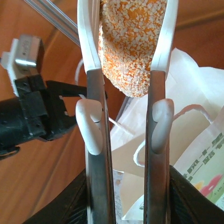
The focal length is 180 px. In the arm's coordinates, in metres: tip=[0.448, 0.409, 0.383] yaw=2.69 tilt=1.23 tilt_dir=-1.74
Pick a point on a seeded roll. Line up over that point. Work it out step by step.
Seeded roll: pixel (130, 47)
Where the gripper would land: (128, 174)
Offset right in the picture ~ 0.022 m
Offset up in the picture ~ 0.070 m
Picture right, in the arm's axes = (cos(yaw), sin(yaw)) = (cos(2.69), sin(2.69)) = (-0.900, 0.436)
Picture up, in the arm's axes = (-sin(yaw), cos(yaw)) = (-0.436, -0.900)
Move = offset right * picture right + offset up * picture up = 0.022 * (-0.900, 0.436) + 0.070 * (-0.436, -0.900) = (-0.050, -0.053) m
Goal = tip + move = (0.448, 0.409) + (-0.050, -0.053) = (0.398, 0.356) m
Distance to move = sqrt((-0.050)**2 + (-0.053)**2) = 0.073 m
Lined up before moving (within 0.02 m)? 0.073 >= 0.02, so no
